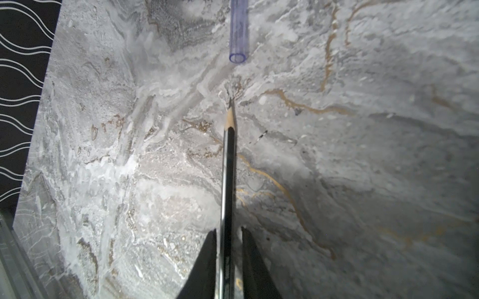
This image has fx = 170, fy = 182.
Prompt: After a 1 cm push forward along its pointing axis, is the end effector still shy of the black pencil at pixel x=228, y=168?
[a] Yes
[b] No
Response: [a] Yes

Prompt: What two moves in the plane perpendicular to the gripper's axis would put the TCP in line with the black pencil at pixel x=228, y=168?
[a] 0.3 cm to the left; 3.1 cm down
[b] 0.3 cm to the left; 3.1 cm up
Response: [b] 0.3 cm to the left; 3.1 cm up

